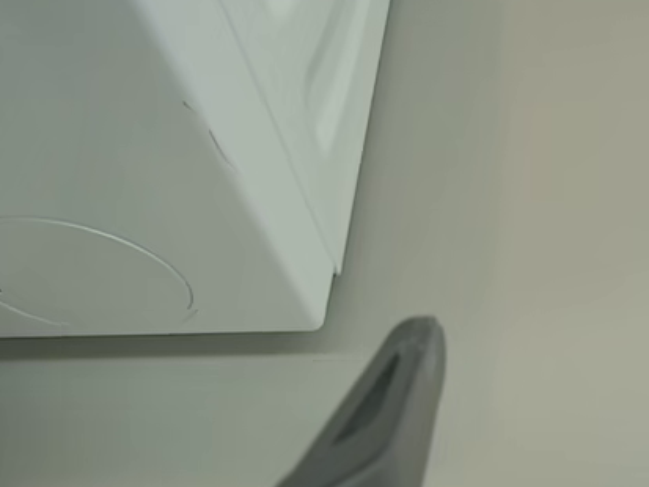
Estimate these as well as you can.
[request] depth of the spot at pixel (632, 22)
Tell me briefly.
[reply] Roughly 59.6 centimeters.
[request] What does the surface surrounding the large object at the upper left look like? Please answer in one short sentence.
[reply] It is a plain, smooth, pale greyish-beige surface.
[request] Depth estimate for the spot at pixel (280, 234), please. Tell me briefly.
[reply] 40.2 centimeters from the camera.
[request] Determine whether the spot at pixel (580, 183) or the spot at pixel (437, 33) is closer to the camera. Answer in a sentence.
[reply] The spot at pixel (580, 183) sits closer.
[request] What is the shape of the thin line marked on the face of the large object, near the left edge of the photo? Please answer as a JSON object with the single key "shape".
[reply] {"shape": "curved arc"}
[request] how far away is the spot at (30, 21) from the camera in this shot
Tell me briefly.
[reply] About 30.6 centimeters from the camera.
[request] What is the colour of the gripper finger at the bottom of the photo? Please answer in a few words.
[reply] Dark grey
